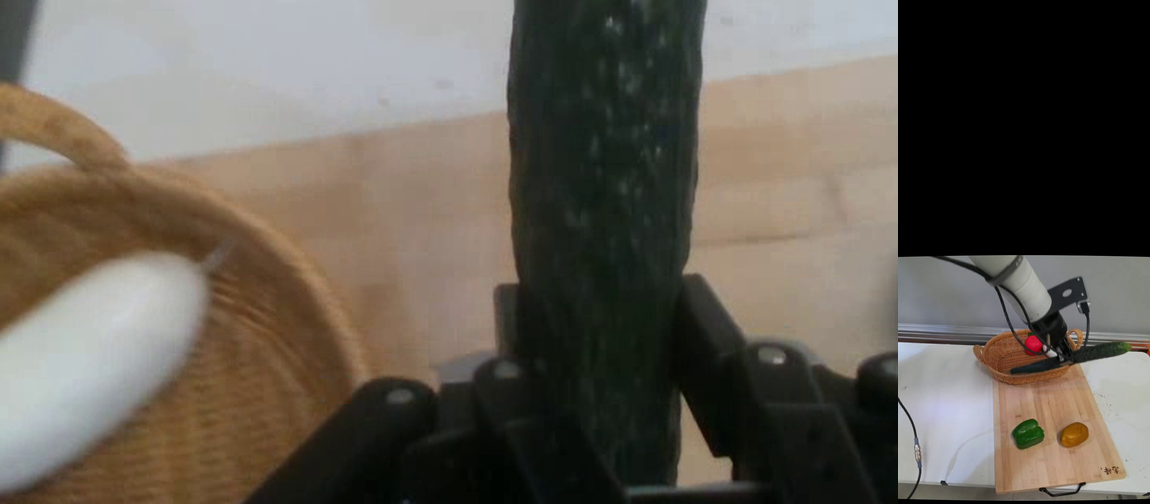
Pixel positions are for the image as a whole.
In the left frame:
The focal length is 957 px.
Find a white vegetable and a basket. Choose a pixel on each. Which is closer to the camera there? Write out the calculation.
White vegetable: at (55, 375), depth ≈ 35.6 cm
Basket: at (222, 430), depth ≈ 39.3 cm
Comparison: 35.6 < 39.3
Closer: white vegetable
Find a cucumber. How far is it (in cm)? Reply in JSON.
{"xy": [612, 113], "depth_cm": 15.2}
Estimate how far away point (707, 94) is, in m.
0.401
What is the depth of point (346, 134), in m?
0.430
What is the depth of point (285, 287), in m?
0.360
